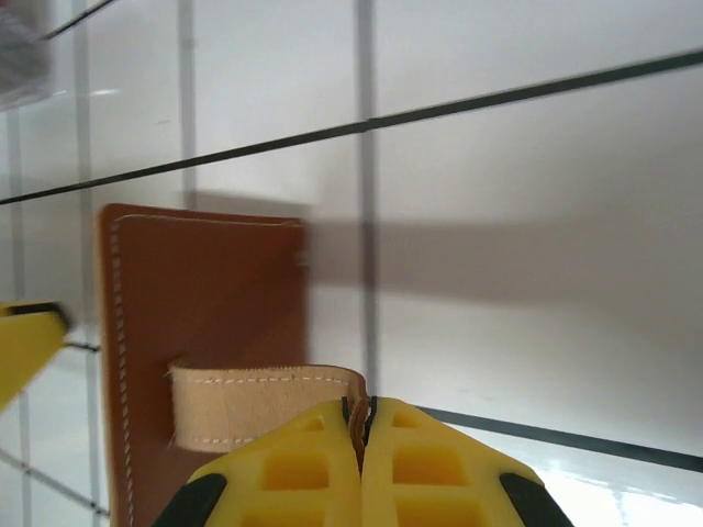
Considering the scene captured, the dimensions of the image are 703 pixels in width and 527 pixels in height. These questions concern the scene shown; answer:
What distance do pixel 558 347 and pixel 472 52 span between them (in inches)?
3.67

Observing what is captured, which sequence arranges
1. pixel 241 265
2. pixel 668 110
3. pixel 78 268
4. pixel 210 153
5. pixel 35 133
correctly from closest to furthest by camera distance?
pixel 668 110, pixel 241 265, pixel 210 153, pixel 78 268, pixel 35 133

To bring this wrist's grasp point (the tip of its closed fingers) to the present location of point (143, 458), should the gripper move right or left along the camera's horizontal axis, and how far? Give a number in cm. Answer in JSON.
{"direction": "left", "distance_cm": 5.5}

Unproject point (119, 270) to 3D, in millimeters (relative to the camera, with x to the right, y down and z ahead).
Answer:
(-57, 1, 106)

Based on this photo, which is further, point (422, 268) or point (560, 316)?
point (422, 268)

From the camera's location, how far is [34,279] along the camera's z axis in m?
0.305

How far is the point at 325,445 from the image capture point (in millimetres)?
72

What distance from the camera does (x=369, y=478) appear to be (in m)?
0.062

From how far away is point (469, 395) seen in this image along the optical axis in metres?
0.138

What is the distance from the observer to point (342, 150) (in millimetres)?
162

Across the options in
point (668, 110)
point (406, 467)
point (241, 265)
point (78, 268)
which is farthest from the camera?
point (78, 268)

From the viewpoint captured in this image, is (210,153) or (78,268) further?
(78,268)

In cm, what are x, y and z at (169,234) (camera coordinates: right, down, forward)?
(-5.0, -0.9, 11.9)

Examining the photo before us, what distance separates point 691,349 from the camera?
0.107m

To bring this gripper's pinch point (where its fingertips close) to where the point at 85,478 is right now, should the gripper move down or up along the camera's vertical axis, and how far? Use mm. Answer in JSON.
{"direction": "down", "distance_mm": 100}

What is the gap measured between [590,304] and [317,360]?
0.098 meters

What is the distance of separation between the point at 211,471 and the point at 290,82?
151mm

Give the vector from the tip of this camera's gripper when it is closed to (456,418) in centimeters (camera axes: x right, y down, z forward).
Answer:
(3.2, 1.5, 4.8)

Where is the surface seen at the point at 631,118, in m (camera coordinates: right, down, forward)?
(0.073, -0.039, 0.112)

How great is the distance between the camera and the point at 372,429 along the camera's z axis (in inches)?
3.02

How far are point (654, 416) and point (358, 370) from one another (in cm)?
9.0

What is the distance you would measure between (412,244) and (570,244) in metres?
0.049

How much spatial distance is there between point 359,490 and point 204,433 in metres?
0.063

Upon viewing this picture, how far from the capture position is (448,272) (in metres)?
0.141

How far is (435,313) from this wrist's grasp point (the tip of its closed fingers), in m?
0.060

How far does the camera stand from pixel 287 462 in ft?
0.233
